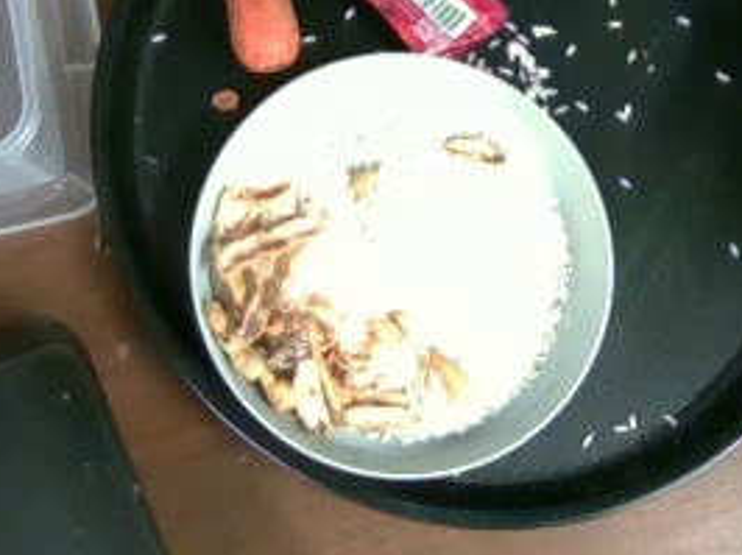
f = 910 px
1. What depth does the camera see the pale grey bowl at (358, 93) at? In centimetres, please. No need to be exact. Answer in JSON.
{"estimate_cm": 42}
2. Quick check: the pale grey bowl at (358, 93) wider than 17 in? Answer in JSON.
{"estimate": false}
